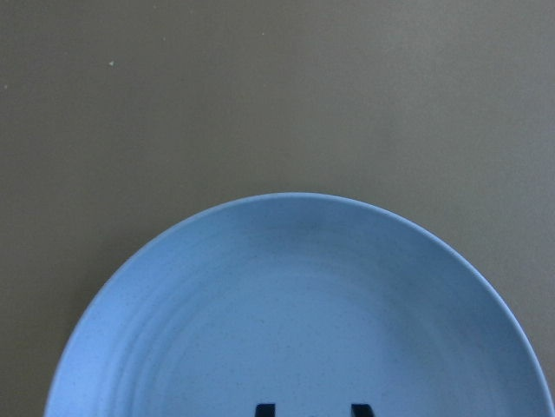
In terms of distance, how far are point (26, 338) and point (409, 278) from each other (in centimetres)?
20.2

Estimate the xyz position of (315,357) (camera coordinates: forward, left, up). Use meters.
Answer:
(0.202, -0.018, -0.076)

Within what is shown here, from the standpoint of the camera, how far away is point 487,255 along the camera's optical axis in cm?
21.3

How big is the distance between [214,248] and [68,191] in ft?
0.312

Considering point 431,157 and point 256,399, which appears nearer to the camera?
point 256,399

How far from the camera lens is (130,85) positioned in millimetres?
238

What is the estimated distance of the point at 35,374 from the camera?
0.684 feet

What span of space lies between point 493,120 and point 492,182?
36 mm

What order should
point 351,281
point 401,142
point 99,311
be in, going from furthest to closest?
point 401,142, point 351,281, point 99,311

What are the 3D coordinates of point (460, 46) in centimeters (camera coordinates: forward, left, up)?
(23.7, -10.7, 9.5)

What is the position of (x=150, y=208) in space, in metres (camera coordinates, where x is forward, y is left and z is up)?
(0.224, 0.072, 0.000)

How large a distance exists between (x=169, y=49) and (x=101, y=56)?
0.137ft

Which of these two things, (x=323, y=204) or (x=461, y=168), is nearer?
(x=323, y=204)

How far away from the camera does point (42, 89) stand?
240mm

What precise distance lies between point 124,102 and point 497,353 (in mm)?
237

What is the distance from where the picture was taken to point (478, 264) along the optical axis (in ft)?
0.698

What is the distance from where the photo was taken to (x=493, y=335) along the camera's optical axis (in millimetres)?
185

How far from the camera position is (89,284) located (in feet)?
0.711

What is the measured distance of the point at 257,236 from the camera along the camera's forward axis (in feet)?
0.668

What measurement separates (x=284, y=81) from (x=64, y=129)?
132 millimetres

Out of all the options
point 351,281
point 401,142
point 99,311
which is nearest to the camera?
point 99,311

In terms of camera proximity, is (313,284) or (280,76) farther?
(280,76)

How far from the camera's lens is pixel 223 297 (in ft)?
0.678
